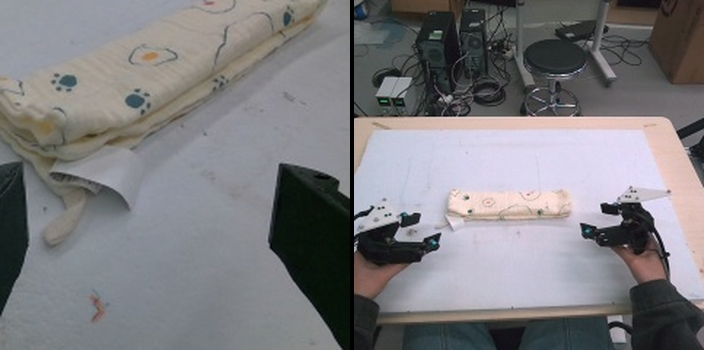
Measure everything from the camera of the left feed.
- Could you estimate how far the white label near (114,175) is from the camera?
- Approx. 18.2 cm.
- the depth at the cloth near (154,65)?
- Approx. 22.2 cm.
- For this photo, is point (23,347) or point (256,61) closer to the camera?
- Point (23,347).
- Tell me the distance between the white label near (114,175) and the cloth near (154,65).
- Approx. 7.8 cm.
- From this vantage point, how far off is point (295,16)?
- Approx. 29.7 cm.
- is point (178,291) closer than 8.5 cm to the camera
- Nope.
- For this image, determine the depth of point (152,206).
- Approx. 19.1 cm.
